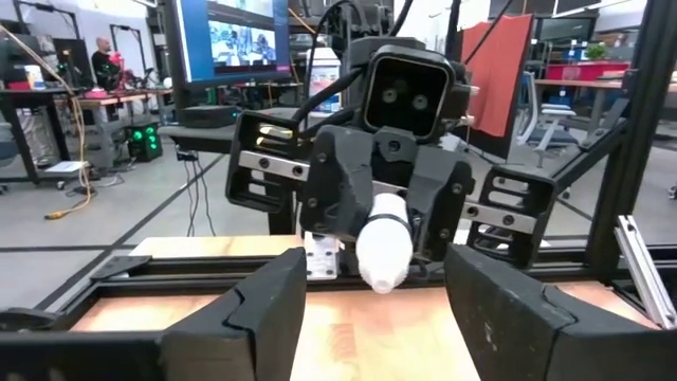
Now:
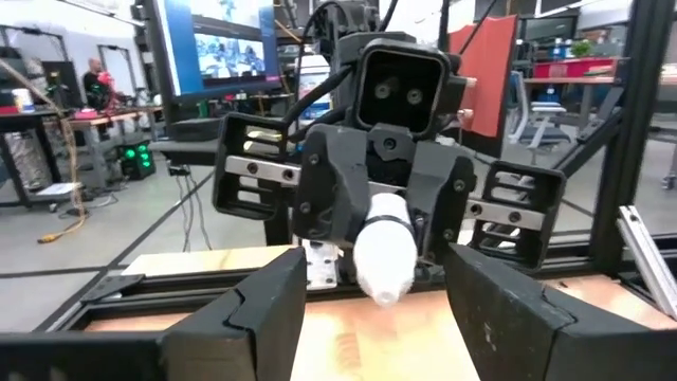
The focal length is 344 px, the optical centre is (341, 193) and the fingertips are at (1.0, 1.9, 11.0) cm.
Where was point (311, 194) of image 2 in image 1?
[318, 190]
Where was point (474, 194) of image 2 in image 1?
[471, 197]
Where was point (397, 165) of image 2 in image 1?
[400, 166]
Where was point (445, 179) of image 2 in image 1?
[444, 182]
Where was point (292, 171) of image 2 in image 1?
[301, 168]
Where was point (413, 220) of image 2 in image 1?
[410, 219]
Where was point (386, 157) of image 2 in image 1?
[390, 158]
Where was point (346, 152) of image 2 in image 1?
[353, 153]
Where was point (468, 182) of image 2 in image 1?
[465, 186]
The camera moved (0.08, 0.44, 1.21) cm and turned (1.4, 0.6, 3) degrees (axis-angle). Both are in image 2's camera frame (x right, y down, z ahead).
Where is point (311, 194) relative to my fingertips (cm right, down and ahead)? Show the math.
Same point in image 1: (318, 190)
Lens distortion: small
Corrected for the turn = (318, 190) rotated by (-1.4, -0.6, -3) degrees = (314, 200)
Shift in y = 200 − 194 = 6 px, too small to triangulate
Estimated depth ≈ 17.2 cm
Right of the camera = (x − centre x) × depth / focal length = (311 − 341) × 17.2 / 344 = -1.5 cm
Down from the camera = (y − centre y) × depth / focal length = (194 − 193) × 17.2 / 344 = 0.0 cm
Offset = (right, down, depth) − fingertips = (-1.5, 0.0, 17.2) − (1.0, 1.9, 11.0) = (-2.5, -1.9, 6.2) cm
Between the fingers? no
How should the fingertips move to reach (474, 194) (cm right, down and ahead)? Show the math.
Same point in image 1: (471, 197)
Lens distortion: small
Corrected for the turn = (471, 197) rotated by (-1.4, -0.6, -3) degrees = (467, 199)
Shift in x = 467 − 474 = -7 px, too small to triangulate
Estimated depth ≈ 19.0 cm
Right of the camera = (x − centre x) × depth / focal length = (474 − 341) × 19.0 / 344 = 7.3 cm
Down from the camera = (y − centre y) × depth / focal length = (194 − 193) × 19.0 / 344 = 0.1 cm
Offset = (right, down, depth) − fingertips = (7.3, 0.1, 19.0) − (1.0, 1.9, 11.0) = (6.3, -1.8, 8.0) cm
Between the fingers? no
